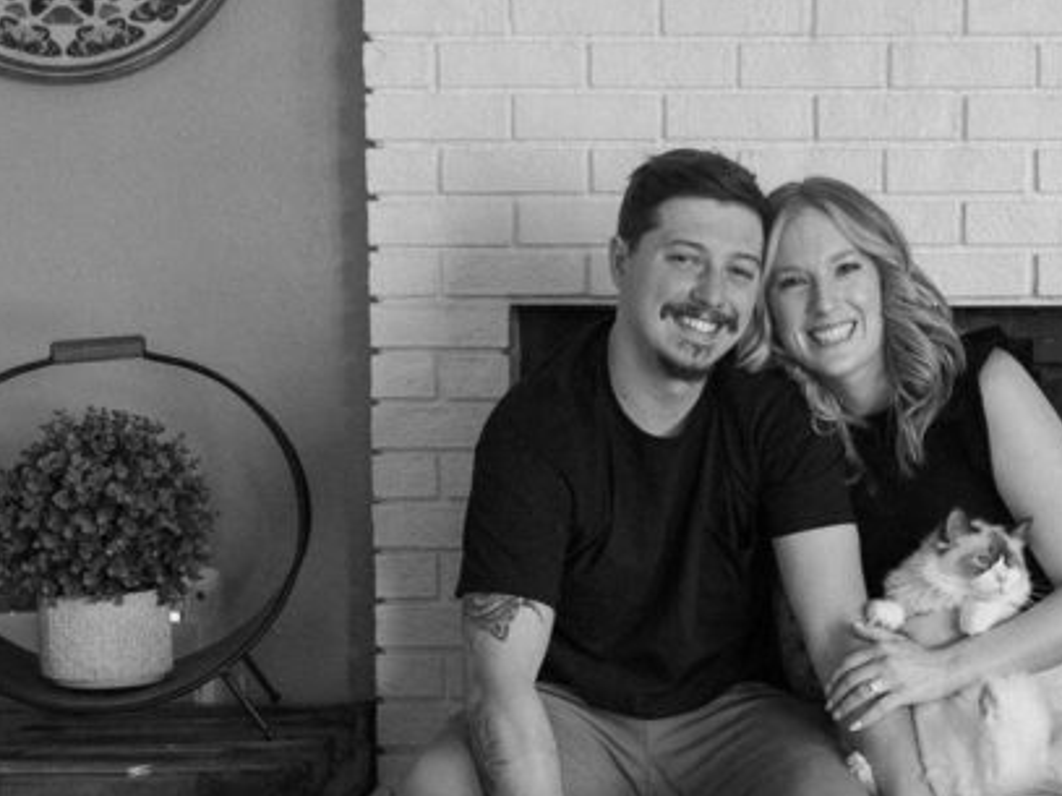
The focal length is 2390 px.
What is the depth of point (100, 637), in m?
3.150
